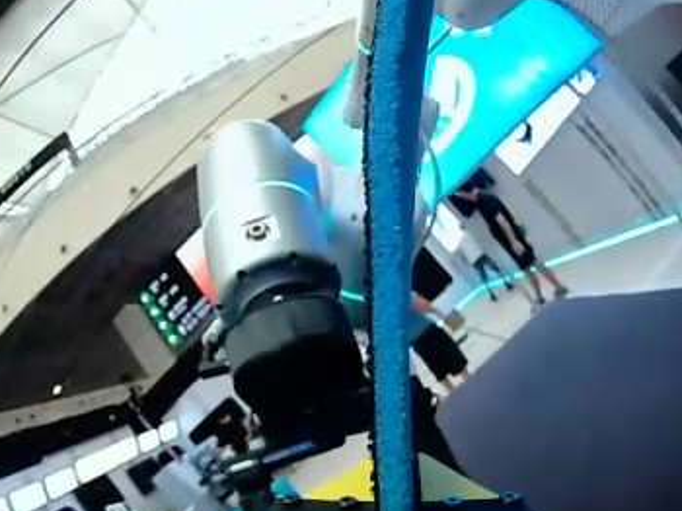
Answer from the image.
Operator: Can you see whether point (291,506) or point (486,155) is farther from the camera?
[A] point (291,506)
[B] point (486,155)
Robot: B
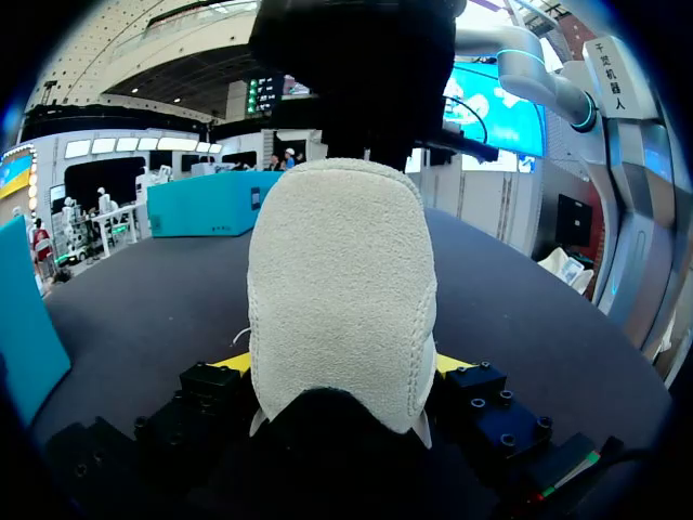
Operator: Can you see whether point (263,178) or point (408,400) is farther from the camera?
[A] point (263,178)
[B] point (408,400)
Robot: A
